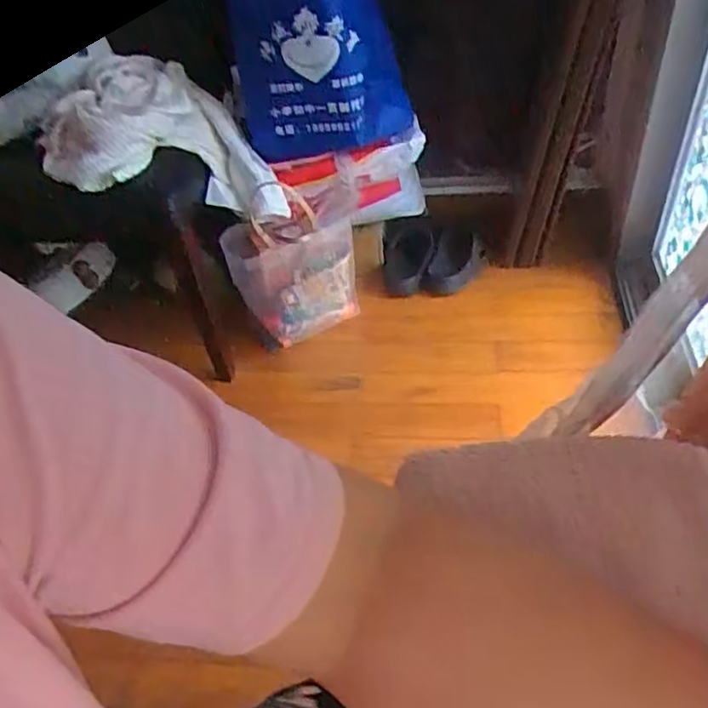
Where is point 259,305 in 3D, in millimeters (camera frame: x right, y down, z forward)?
(-210, -108, 1475)

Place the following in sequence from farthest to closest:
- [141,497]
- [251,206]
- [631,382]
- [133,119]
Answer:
[251,206]
[133,119]
[631,382]
[141,497]

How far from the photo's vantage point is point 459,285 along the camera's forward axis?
1540 mm

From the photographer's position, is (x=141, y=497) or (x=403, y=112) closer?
(x=141, y=497)

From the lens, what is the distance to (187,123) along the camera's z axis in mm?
1246

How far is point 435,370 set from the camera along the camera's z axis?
1.471m

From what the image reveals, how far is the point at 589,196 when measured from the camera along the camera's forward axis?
165.8 cm

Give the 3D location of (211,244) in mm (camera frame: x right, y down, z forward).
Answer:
(-301, -231, 1392)

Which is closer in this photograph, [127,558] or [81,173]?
[127,558]

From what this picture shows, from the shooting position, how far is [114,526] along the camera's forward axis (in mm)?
215

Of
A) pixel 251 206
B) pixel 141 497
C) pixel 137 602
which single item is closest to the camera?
pixel 141 497

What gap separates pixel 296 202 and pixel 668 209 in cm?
76.0

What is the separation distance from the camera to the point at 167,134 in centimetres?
126.0

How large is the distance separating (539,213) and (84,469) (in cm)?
166.0

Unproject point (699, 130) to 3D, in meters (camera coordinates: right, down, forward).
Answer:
(0.646, -0.417, 1.232)

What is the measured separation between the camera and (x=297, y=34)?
4.108 feet

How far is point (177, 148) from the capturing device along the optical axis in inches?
50.69

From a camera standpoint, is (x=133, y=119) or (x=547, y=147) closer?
(x=133, y=119)

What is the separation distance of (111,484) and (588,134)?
57.98 inches

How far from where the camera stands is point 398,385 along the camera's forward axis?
1.506 meters

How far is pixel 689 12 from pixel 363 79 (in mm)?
660

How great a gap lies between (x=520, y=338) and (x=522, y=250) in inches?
17.78

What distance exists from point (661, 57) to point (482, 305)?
63.4 cm
